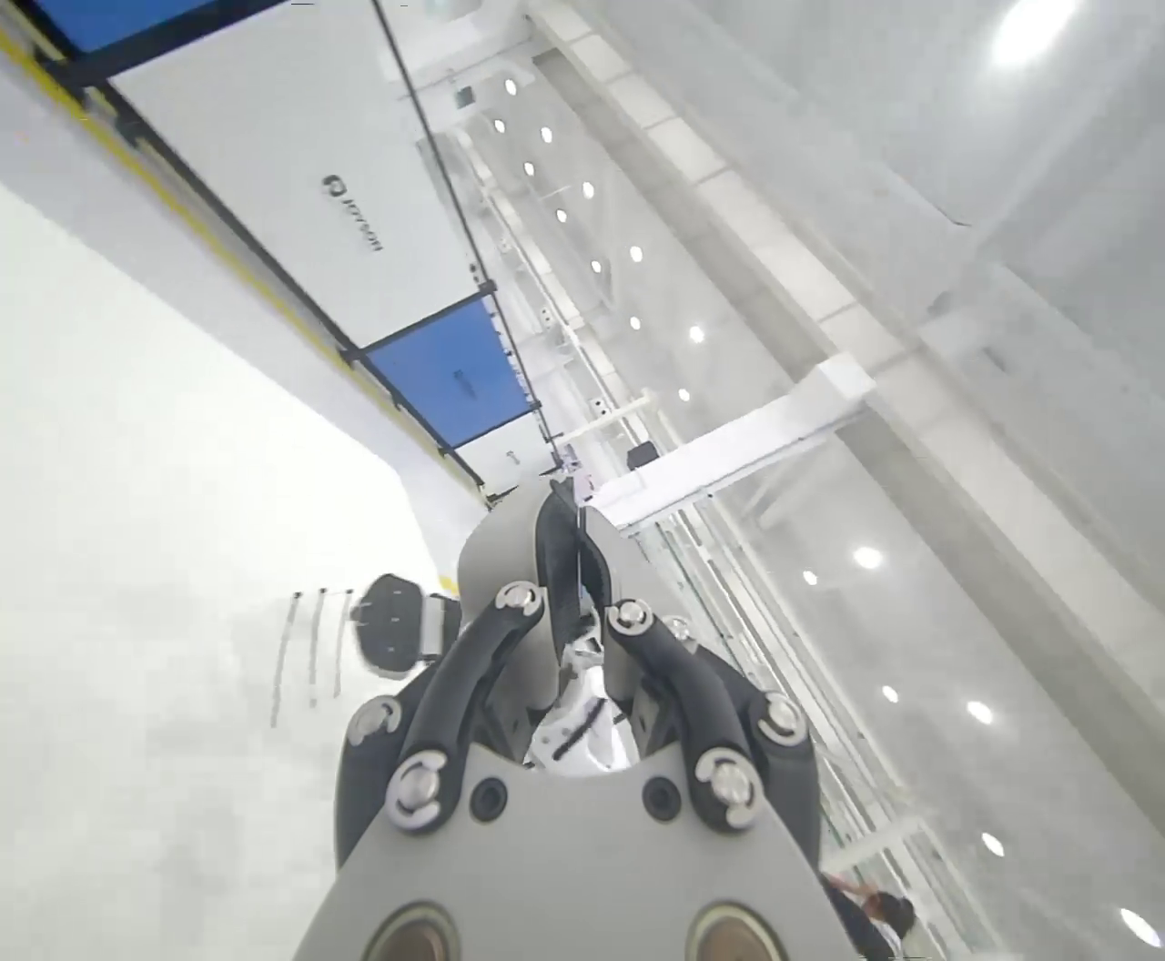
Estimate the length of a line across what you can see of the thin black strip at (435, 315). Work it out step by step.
Physical size ~ 94.9 cm
Opposite edges: (365, 353), (495, 284)
Size in the image = sqrt((495 - 365)**2 + (353 - 284)**2) = 147 px
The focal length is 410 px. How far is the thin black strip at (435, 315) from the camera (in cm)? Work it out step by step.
Distance from the camera = focal length * physical size / size in the image = 410 * 94.9 / 147 = 264.7 cm
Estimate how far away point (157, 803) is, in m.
0.213
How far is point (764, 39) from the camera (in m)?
2.764
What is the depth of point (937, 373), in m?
2.655
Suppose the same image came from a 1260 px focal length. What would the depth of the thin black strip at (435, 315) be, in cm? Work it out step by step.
Distance from the camera = focal length * physical size / size in the image = 1260 * 94.9 / 147 = 813.4 cm
